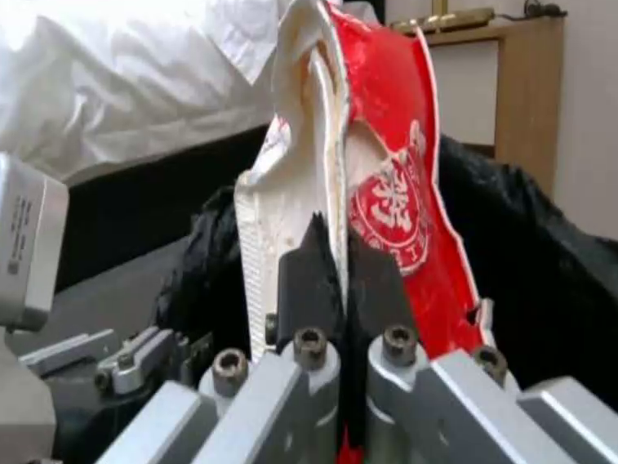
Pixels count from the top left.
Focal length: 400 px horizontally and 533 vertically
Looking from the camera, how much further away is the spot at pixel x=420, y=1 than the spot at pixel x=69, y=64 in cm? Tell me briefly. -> 57.1 centimeters more distance.
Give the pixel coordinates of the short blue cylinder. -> I can't tell, because I don't see any short blue cylinder.
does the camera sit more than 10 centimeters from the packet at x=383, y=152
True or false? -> true
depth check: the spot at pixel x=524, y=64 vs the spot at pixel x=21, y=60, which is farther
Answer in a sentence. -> I think the spot at pixel x=524, y=64.
